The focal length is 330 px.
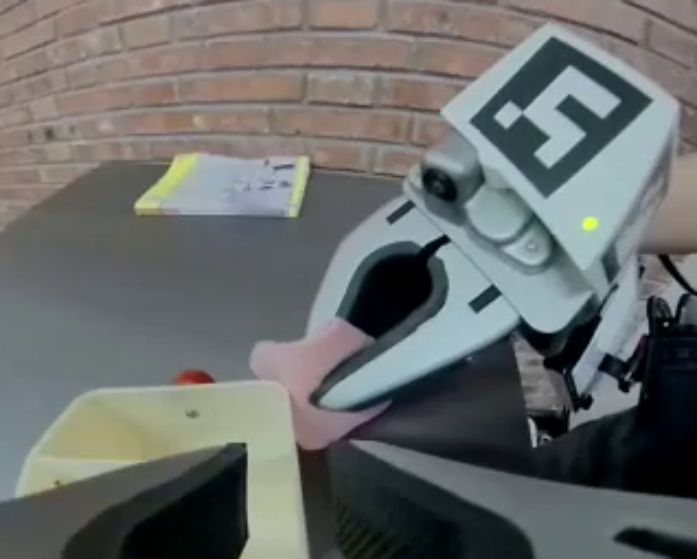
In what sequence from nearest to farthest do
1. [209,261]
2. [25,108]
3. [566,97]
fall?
[566,97]
[209,261]
[25,108]

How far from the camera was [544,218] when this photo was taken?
10.6cm

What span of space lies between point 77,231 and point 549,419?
134.7cm

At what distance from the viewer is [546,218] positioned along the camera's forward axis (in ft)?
0.346

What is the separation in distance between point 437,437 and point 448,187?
0.192 m

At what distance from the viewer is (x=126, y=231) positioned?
1.367 ft

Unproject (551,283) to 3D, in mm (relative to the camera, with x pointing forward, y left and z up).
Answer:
(124, -80, -2)

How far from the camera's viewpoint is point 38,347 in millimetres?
249

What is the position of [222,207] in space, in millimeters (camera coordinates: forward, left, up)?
(459, 184, 109)

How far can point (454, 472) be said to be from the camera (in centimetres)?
7.5

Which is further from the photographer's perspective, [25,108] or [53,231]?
[25,108]

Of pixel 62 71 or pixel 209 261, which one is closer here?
pixel 209 261

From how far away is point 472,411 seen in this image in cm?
26.0

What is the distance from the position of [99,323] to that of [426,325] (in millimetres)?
327

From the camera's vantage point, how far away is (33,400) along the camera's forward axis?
0.207 metres

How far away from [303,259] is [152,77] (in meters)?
0.511

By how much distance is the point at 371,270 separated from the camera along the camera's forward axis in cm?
17.0

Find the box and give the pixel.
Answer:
[163, 446]
